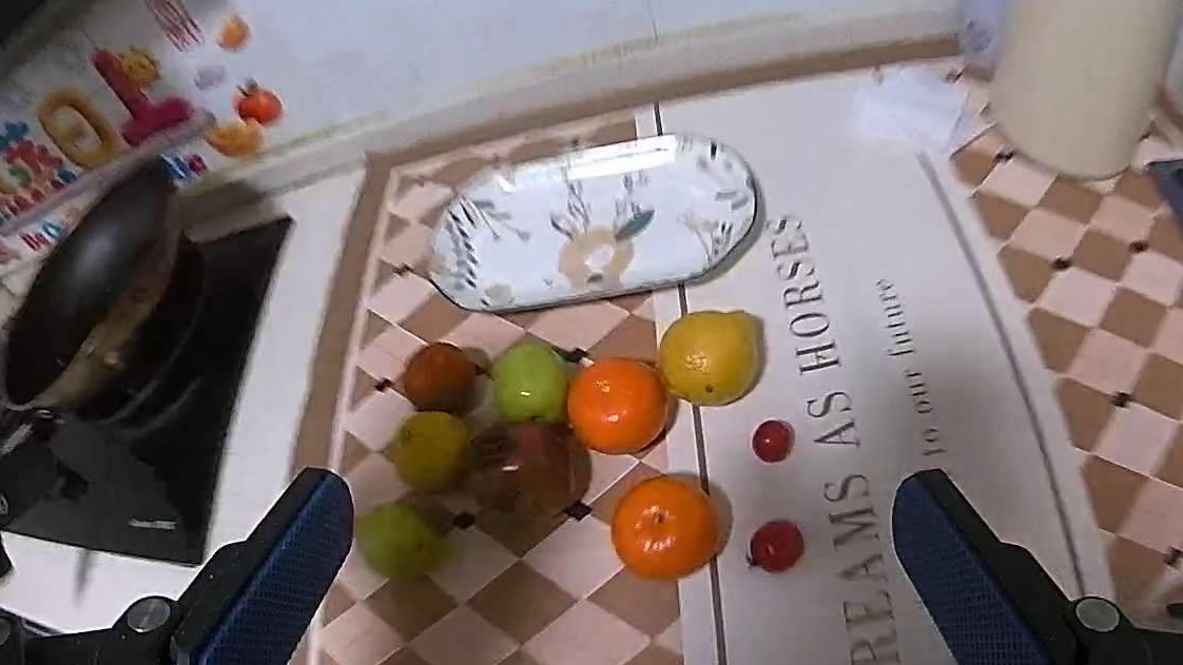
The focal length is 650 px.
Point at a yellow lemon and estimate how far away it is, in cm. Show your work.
Pixel: (708, 355)
Endpoints: (658, 358), (763, 358)
Size in pixels = 763 - 658 = 105 px
Actual size ≈ 6.9 cm
Depth = focal length × actual size / size in pixels = 650 × 6.9 / 105 = 42.7 cm
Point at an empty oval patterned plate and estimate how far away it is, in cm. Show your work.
Pixel: (597, 234)
Endpoints: (427, 252), (759, 196)
Size in pixels = √((759 - 427)² + (252 - 196)²) = 337 px
Actual size ≈ 28.7 cm
Depth = focal length × actual size / size in pixels = 650 × 28.7 / 337 = 55.4 cm
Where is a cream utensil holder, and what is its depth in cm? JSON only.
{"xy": [1084, 34], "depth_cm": 37.0}
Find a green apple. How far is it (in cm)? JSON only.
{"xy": [530, 379], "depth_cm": 43.1}
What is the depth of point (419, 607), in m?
0.395
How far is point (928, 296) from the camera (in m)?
0.445
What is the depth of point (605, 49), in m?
0.640
